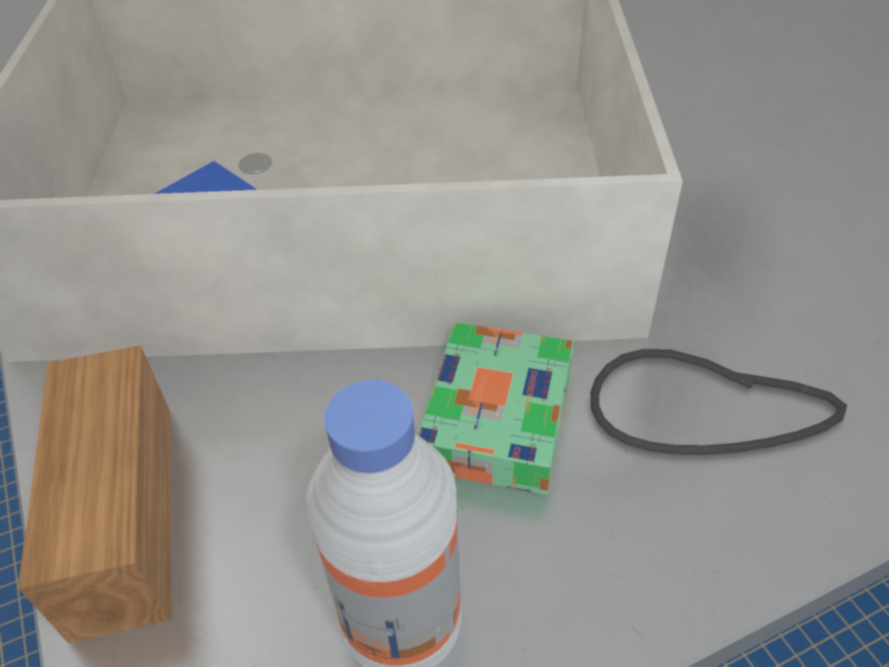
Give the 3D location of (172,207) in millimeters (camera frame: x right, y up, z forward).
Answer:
(-142, 66, 433)

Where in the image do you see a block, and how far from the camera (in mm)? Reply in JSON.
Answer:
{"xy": [100, 498], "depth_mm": 382}

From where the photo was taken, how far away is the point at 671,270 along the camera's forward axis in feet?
1.829

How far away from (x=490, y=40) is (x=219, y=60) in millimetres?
226

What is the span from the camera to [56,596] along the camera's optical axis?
1.195ft

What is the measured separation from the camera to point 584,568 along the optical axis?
414 millimetres

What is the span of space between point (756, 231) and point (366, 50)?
0.343m

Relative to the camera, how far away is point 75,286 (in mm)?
474

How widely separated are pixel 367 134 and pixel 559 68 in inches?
6.89

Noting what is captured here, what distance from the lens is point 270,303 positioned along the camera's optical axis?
48.7cm

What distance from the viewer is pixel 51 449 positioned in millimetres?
402

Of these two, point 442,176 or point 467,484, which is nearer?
point 467,484

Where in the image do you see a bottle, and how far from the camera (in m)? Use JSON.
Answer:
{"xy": [386, 530], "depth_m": 0.293}

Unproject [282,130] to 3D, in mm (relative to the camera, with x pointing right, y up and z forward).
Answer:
(-132, 166, 679)

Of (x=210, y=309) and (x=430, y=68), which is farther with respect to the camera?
(x=430, y=68)

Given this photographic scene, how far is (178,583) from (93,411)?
96 mm

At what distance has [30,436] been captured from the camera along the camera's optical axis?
480mm

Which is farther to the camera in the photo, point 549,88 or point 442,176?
point 549,88

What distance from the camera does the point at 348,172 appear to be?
63.7 centimetres
